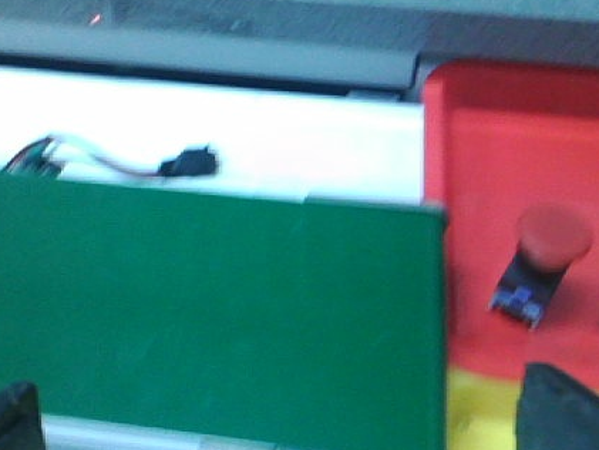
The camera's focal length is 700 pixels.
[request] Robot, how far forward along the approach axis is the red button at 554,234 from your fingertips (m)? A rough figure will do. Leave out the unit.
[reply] 0.25
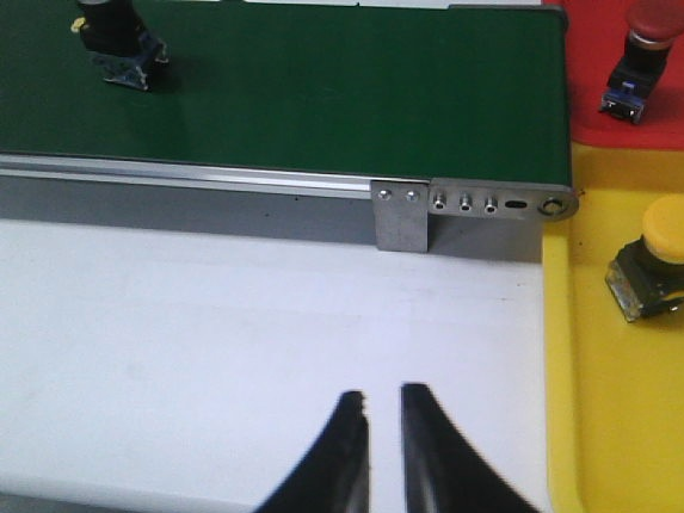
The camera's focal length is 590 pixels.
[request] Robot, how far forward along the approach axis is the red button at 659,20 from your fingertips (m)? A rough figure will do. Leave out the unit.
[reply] 0.30
